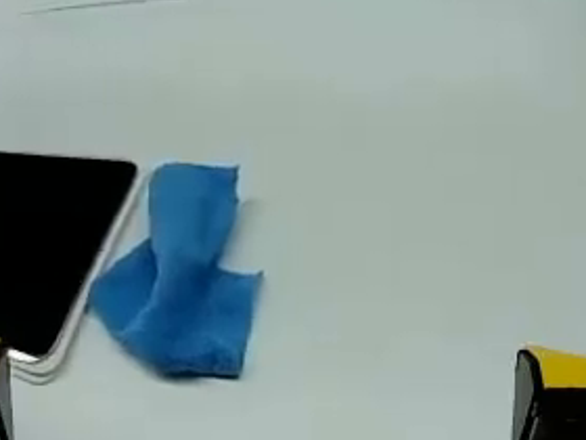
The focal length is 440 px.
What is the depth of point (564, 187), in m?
0.247
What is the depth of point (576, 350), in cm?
16.6
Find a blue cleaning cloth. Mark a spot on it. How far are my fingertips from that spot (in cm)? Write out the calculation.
Where the fingertips would meet: at (275, 336), depth ≈ 12.8 cm
Blue cleaning cloth: at (181, 311), depth ≈ 20.3 cm
Ahead = object depth − fingertip depth = 20.3 − 12.8 = 7.5 cm
Right of the fingertips ≈ -3.9 cm
Down from the fingertips ≈ 2.0 cm
Straight-line distance = √(ahead² + right² + down²) = √(7.5² + (-3.9)² + 2.0²) = 8.7 cm
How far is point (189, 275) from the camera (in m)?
0.214
